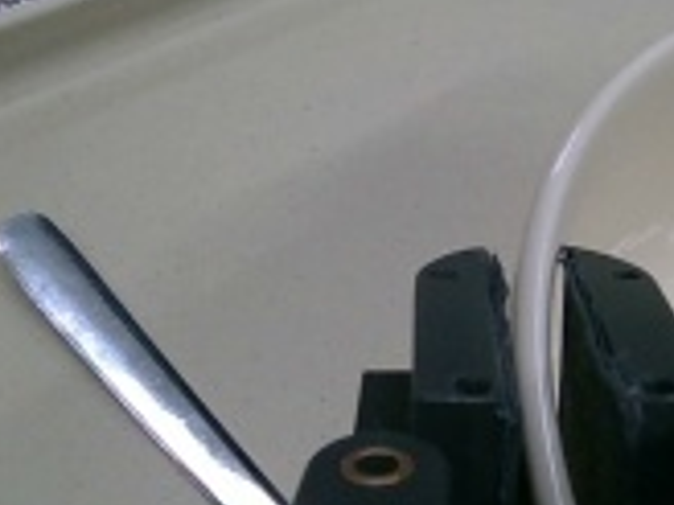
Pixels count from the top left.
How far is the metal spoon near (x=129, y=367) from the surface at (x=458, y=84)? (Unit: inches) Tell me briefly.
Answer:
Around 3.5 inches.
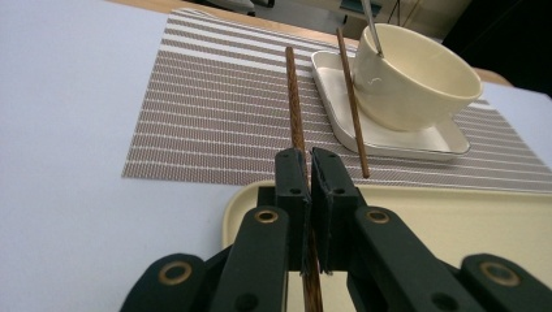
How far is the surface at (x=100, y=280) from the square white saucer near (x=417, y=139)? (Unit: inches) Tell me briefly.
Answer:
Around 11.2 inches.
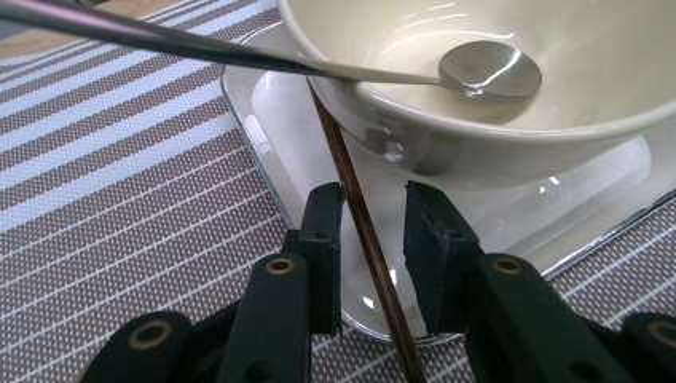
How far is the striped mat near (x=120, y=184) from the spoon near (x=487, y=71)? (Unit: inches) Tell me briefly.
Answer:
Around 6.5 inches.
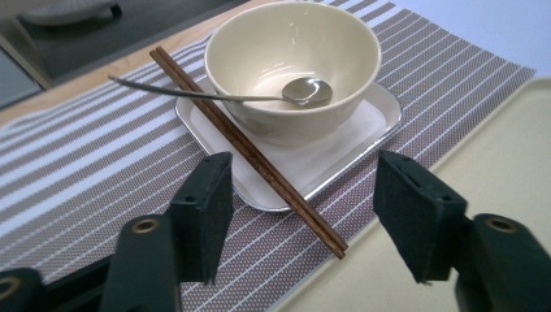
How far is the chopsticks near (x=260, y=161) from the small square plate near (x=351, y=138)? (Unit: inches) Tell me briefly.
Answer:
Around 3.2 inches.
